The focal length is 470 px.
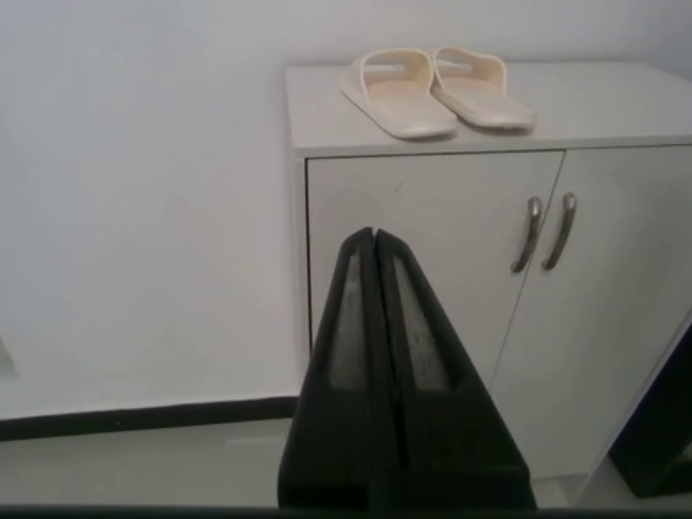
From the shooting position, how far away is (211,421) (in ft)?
3.039

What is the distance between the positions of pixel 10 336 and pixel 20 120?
37.8 cm

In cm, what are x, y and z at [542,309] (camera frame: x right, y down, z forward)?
(22.1, 5.6, 53.3)

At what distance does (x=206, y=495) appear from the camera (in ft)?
2.747

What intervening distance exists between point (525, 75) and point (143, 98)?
0.482 meters

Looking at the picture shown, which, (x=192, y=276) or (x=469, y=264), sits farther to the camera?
(x=192, y=276)

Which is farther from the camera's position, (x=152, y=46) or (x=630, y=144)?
(x=152, y=46)

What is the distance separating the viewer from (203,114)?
0.612 metres

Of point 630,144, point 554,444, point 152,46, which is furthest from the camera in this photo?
point 554,444

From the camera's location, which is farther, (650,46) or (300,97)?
(650,46)

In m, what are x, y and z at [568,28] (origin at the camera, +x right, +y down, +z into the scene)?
(0.299, -0.312, 0.636)

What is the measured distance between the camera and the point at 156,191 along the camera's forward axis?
656 mm

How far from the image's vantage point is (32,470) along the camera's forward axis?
84.2 cm

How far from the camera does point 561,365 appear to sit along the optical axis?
598 mm

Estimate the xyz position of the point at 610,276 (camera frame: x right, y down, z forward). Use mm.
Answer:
(289, 18, 517)

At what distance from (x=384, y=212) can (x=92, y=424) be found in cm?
78.3

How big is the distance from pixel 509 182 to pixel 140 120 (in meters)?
0.463

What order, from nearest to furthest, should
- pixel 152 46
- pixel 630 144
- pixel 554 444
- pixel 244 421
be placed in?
pixel 630 144 < pixel 152 46 < pixel 554 444 < pixel 244 421

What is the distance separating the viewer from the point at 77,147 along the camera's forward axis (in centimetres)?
60.8

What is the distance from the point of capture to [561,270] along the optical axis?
501 mm

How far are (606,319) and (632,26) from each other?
412mm

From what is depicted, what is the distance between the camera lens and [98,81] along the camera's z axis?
1.872ft

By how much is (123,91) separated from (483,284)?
1.619 feet
